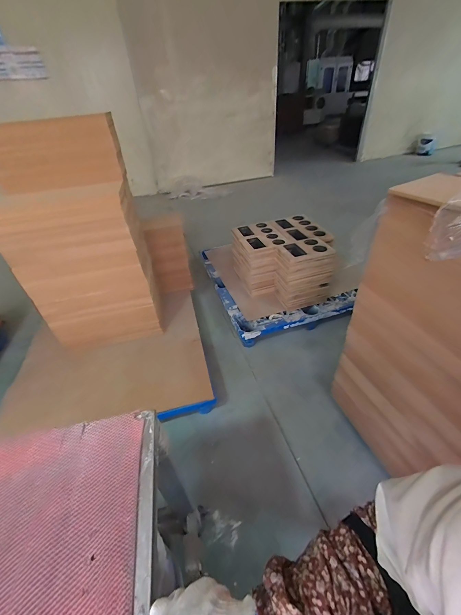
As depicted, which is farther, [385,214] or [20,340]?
[20,340]

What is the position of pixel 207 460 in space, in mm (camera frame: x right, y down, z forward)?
(-97, 638, 1117)

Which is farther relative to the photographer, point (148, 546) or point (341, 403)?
point (341, 403)

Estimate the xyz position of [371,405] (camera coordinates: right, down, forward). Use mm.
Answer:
(482, 335, 913)

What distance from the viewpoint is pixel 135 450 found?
19.28 inches

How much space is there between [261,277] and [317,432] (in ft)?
2.865

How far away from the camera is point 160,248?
5.165 feet

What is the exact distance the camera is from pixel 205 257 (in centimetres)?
206.7

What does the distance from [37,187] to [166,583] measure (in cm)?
130.8

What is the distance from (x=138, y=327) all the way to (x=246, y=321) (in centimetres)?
60.3

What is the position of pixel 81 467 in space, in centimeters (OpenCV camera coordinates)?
(-26.5, 28.4, 47.4)

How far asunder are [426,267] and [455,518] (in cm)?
58.9

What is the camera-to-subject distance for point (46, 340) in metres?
1.310

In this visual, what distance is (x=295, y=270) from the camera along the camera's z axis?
1441mm

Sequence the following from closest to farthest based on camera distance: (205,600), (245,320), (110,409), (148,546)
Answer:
(205,600) → (148,546) → (110,409) → (245,320)

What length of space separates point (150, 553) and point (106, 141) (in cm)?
127.1

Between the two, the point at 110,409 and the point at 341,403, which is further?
the point at 110,409

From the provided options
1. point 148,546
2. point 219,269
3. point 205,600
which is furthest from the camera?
point 219,269

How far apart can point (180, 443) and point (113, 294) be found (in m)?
0.753

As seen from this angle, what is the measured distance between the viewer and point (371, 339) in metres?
0.852

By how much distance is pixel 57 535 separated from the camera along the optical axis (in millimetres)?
403

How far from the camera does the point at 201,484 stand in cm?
105.5

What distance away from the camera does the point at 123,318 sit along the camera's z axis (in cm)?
134.4
